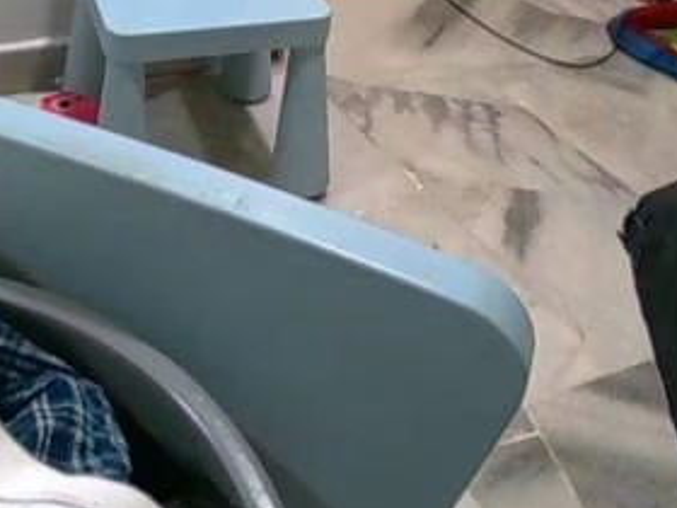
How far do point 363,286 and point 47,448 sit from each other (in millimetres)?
126

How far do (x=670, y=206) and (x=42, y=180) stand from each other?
312 millimetres

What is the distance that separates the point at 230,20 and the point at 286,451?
0.84 m

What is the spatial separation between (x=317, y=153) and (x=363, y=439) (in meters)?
0.94

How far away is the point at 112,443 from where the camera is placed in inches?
13.32

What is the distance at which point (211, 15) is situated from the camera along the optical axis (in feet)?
3.85

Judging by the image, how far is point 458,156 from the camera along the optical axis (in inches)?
59.43

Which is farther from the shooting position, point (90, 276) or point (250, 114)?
point (250, 114)

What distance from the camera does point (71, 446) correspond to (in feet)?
1.06

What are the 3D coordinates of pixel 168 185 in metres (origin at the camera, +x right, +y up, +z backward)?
(-0.065, 0.026, -0.369)

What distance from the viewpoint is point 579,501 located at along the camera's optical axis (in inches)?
43.36

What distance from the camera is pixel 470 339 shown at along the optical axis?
14.58 inches

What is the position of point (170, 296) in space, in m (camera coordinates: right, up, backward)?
(-0.067, -0.017, -0.388)

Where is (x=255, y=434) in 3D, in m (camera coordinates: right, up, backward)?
(-0.036, -0.076, -0.420)

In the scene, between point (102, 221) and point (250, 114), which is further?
point (250, 114)

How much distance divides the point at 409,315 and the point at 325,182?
100.3cm

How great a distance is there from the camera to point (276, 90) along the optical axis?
1547 mm

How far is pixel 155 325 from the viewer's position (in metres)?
0.40

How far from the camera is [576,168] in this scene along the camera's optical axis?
154.3cm
